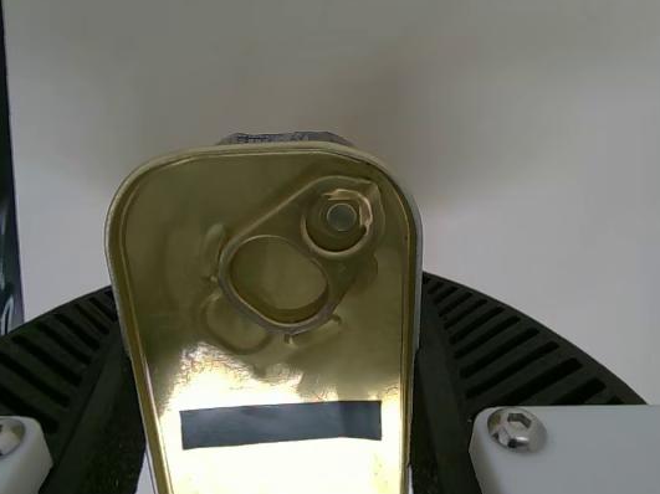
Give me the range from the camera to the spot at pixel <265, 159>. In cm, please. 8.1 centimetres
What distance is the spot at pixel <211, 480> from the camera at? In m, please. 0.093 metres
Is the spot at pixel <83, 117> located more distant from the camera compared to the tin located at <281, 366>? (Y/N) Y
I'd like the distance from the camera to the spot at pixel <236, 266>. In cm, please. 8.4 centimetres
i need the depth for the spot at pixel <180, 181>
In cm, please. 8.1 centimetres
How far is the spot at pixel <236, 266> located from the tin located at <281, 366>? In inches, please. 0.8 inches
